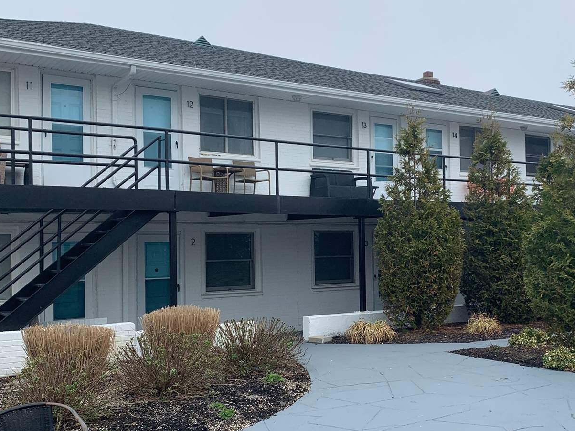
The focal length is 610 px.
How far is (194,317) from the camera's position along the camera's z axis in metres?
8.30

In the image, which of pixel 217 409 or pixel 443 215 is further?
pixel 443 215

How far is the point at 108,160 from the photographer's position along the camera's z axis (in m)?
12.4

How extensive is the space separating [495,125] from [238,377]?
860 centimetres

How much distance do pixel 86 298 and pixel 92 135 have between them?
383 centimetres

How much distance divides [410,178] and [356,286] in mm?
4329

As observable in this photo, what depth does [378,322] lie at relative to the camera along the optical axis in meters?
12.1

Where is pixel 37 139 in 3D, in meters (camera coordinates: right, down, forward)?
(-4.72, -1.43, 12.12)

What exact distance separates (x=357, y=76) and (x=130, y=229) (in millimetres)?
9977

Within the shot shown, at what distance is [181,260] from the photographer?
540 inches

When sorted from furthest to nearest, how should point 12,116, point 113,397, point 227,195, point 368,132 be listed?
point 368,132 → point 227,195 → point 12,116 → point 113,397

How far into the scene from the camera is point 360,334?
11.9 metres

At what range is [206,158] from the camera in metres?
13.3

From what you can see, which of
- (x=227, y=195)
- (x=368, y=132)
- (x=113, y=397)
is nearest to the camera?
(x=113, y=397)

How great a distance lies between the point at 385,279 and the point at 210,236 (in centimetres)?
430

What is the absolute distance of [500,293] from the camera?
13.0m

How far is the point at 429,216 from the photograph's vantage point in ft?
39.7

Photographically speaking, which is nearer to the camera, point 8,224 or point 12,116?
point 12,116

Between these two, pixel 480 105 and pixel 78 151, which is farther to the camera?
pixel 480 105

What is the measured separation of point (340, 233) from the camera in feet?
52.5

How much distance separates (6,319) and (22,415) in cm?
561

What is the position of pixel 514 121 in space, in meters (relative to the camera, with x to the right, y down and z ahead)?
(6.40, -2.66, 16.80)

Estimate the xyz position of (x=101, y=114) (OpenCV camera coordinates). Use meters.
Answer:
(-3.71, -2.02, 12.69)
